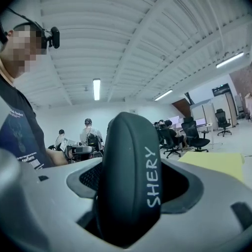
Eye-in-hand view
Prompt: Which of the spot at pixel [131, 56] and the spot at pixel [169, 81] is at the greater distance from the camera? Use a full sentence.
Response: Between the spot at pixel [169, 81] and the spot at pixel [131, 56], the one that lies farther from the camera is the spot at pixel [169, 81].

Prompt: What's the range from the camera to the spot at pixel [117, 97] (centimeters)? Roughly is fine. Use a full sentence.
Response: The camera is separated from the spot at pixel [117, 97] by 386 cm.

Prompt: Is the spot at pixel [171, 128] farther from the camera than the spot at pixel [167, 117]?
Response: no

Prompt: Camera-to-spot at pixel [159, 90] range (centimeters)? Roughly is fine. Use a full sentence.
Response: By my estimate, the spot at pixel [159, 90] is 361 cm from the camera.

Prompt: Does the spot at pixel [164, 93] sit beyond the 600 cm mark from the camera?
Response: no

